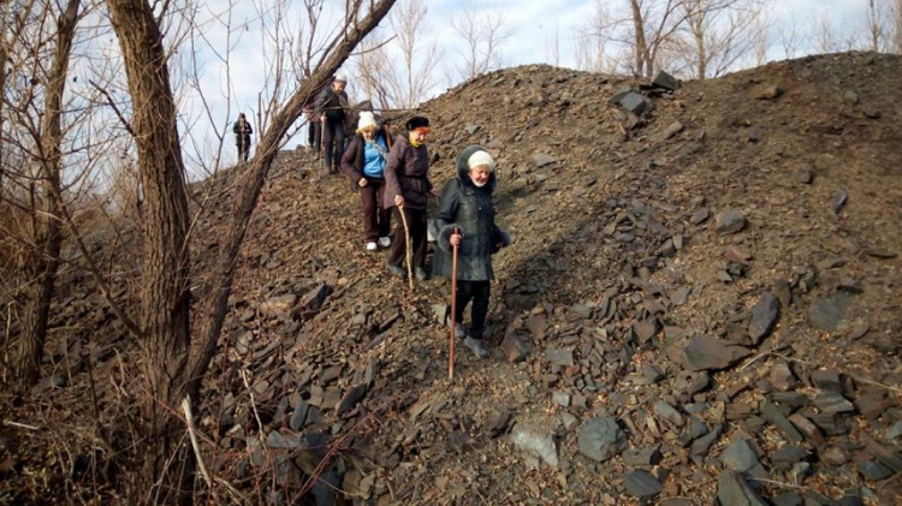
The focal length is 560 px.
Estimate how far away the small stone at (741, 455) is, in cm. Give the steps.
Endpoints: (729, 444), (749, 470)
Actual size ≈ 22.9 cm
Apparent size = √((749 - 729)² + (470 - 444)²) = 33 px
Distance from the camera = focal length × actual size / apparent size = 560 × 22.9 / 33 = 388.6 cm
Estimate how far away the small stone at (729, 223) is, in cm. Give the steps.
Endpoints: (715, 222), (747, 222)
Actual size ≈ 33.7 cm
Apparent size = 747 - 715 = 32 px
Distance from the camera = focal length × actual size / apparent size = 560 × 33.7 / 32 = 589.8 cm
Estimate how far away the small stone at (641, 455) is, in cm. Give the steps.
Endpoints: (623, 459), (660, 454)
Actual size ≈ 27.5 cm
Apparent size = √((660 - 623)² + (459 - 454)²) = 37 px
Distance from the camera = focal length × actual size / apparent size = 560 × 27.5 / 37 = 416.2 cm
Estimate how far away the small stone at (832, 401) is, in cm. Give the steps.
Endpoints: (814, 402), (852, 403)
Actual size ≈ 27.9 cm
Apparent size = √((852 - 814)² + (403 - 402)²) = 38 px
Distance from the camera = focal length × actual size / apparent size = 560 × 27.9 / 38 = 411.2 cm
